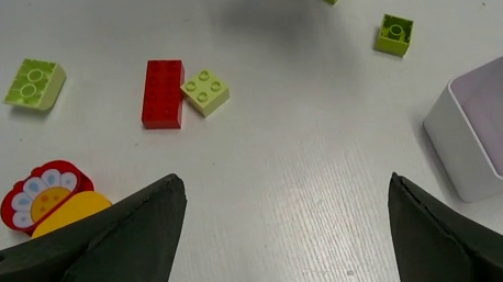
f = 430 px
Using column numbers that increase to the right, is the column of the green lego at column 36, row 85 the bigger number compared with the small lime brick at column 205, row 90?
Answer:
no
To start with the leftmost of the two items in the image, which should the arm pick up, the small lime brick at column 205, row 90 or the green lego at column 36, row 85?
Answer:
the green lego
